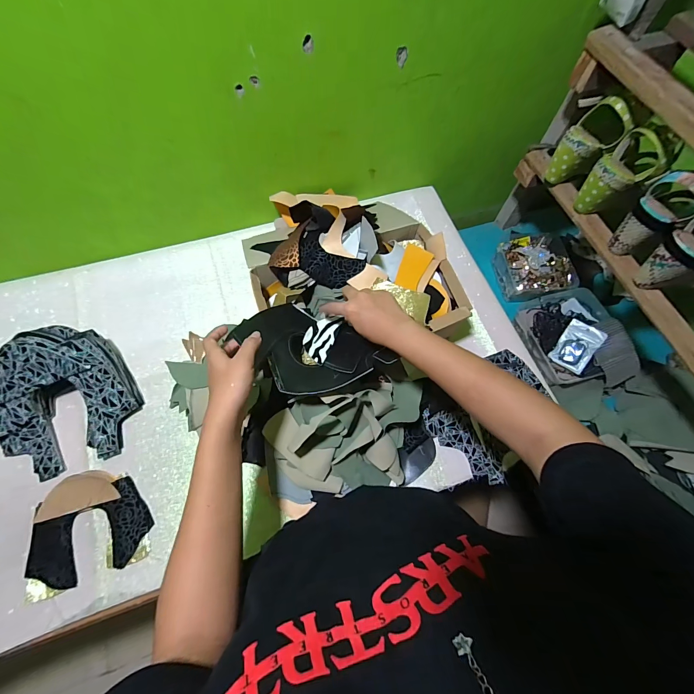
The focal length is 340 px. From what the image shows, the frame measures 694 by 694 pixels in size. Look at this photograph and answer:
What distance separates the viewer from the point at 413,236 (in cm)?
63.0

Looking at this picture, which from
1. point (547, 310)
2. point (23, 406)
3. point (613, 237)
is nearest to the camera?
point (23, 406)

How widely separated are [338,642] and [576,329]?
0.734m

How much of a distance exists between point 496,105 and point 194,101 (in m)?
0.536

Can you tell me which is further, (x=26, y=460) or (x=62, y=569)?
(x=26, y=460)

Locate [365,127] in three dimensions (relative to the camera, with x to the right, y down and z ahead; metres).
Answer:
(0.033, -0.388, 0.600)

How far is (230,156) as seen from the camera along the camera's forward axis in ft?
1.952

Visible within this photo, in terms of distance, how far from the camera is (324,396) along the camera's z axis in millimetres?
487

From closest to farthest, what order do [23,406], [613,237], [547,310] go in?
1. [23,406]
2. [613,237]
3. [547,310]

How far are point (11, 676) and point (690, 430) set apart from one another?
1.819 meters

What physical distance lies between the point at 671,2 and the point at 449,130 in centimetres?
41.6

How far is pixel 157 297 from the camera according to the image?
2.155ft

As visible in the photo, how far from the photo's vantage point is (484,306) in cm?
66.7

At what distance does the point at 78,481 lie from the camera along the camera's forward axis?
1.659 feet

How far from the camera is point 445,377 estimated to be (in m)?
0.399

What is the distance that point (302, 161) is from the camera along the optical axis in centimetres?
62.7

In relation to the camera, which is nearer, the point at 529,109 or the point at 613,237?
the point at 613,237

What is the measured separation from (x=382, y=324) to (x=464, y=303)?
0.197 meters

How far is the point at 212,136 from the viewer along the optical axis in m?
0.561

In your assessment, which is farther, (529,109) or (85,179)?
(529,109)

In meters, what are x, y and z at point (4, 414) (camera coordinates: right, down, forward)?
(-0.513, 0.102, 0.509)

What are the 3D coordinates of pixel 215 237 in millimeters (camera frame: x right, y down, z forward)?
(-273, -227, 702)

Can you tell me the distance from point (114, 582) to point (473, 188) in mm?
1040
